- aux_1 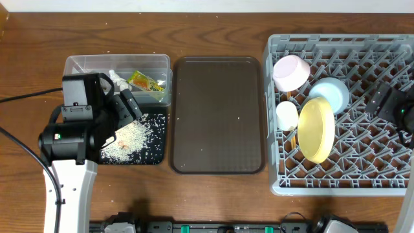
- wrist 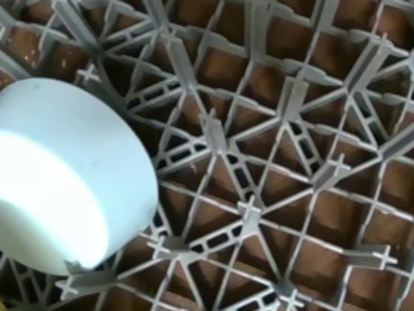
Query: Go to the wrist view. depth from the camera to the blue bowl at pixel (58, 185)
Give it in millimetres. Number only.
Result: 244
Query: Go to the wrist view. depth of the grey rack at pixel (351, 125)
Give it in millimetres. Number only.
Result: 336
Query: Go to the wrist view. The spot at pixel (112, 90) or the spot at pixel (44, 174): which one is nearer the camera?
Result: spot at pixel (44, 174)
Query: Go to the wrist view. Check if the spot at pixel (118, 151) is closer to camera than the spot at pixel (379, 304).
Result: yes
